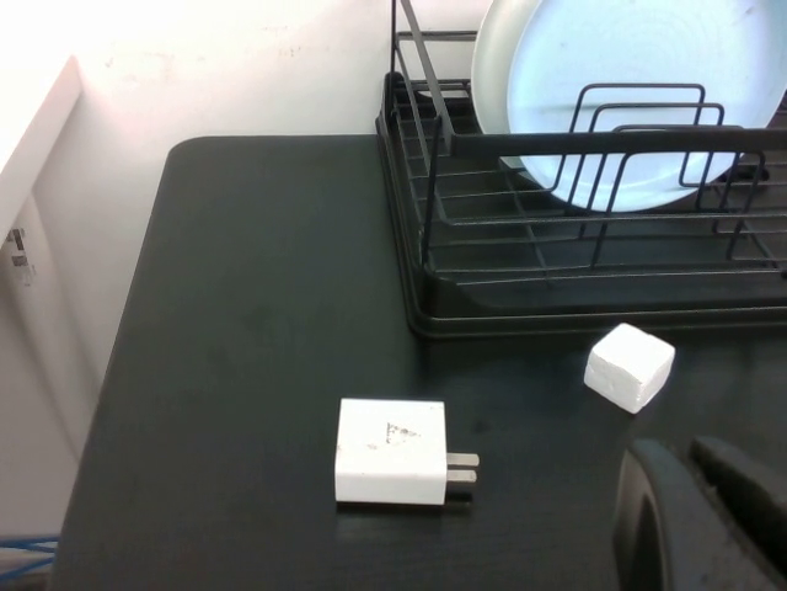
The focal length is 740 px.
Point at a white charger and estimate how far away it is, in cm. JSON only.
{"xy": [394, 452], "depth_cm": 36.3}
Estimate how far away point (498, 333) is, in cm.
47.2
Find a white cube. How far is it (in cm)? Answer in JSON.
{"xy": [628, 366], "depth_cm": 41.7}
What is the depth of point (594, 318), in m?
0.471
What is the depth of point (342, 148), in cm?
68.3
